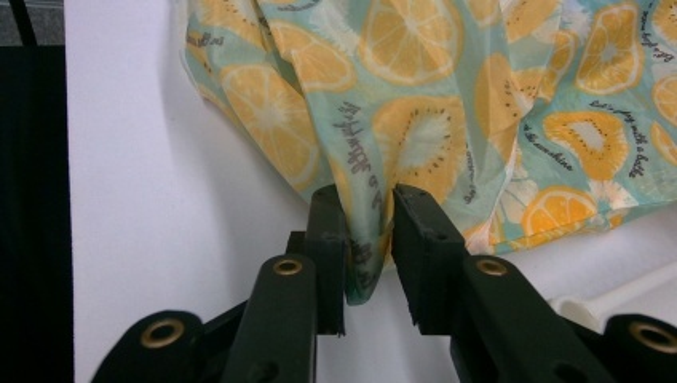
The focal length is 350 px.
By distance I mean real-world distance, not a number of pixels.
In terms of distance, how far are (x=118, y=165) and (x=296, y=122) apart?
0.251ft

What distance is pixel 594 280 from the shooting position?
16.6 cm

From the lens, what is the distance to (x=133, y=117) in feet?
0.46

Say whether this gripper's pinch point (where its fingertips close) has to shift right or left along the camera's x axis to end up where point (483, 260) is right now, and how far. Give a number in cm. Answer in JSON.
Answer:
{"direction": "right", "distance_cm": 2.1}

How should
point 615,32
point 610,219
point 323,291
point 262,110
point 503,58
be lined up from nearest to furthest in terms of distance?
point 323,291, point 262,110, point 503,58, point 610,219, point 615,32

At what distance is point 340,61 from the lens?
10.7 centimetres

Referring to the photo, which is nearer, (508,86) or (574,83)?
(508,86)

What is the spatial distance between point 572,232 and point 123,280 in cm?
18.2

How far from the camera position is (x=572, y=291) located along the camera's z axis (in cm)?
15.9

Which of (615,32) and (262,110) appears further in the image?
(615,32)

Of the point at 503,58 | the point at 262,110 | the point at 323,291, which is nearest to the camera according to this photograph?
the point at 323,291

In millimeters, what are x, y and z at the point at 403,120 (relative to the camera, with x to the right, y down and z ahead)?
(19, -20, 100)

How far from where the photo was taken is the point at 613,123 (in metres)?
0.18

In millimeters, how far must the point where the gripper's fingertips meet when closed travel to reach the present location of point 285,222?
39

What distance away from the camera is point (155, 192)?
0.13 meters

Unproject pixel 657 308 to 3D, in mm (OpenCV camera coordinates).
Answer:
(152, 56, 164)

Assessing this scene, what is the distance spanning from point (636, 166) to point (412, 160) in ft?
0.49

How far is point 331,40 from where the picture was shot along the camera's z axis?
11.2 cm

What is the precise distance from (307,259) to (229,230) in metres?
0.07

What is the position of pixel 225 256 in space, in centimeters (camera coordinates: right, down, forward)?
(-4.0, 2.3, 12.4)

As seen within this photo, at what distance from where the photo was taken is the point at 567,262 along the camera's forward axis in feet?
0.55

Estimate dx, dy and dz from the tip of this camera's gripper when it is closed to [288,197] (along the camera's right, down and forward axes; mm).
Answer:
(-29, -4, 30)

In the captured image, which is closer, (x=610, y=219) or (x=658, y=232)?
(x=610, y=219)

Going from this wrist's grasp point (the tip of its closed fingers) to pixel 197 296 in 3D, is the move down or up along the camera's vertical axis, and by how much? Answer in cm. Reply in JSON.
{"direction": "down", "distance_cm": 2.8}

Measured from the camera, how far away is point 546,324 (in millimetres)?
54

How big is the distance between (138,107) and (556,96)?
8.18 inches

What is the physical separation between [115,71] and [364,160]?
125 mm
